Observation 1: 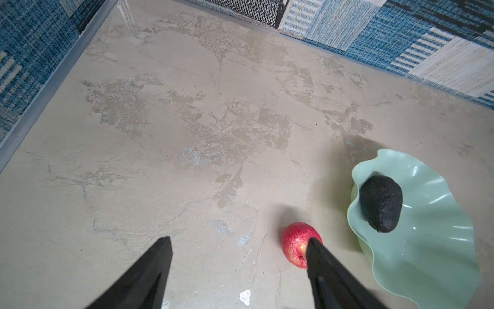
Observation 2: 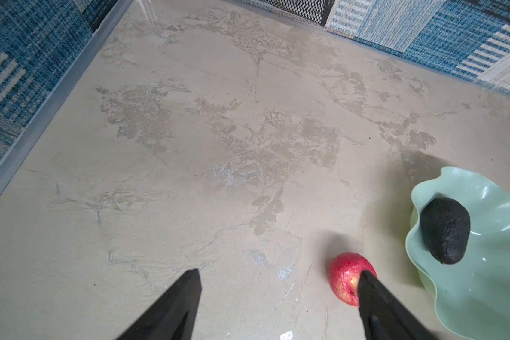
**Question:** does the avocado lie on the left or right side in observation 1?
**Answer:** Right.

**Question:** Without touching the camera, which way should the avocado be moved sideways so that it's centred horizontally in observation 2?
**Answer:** Left.

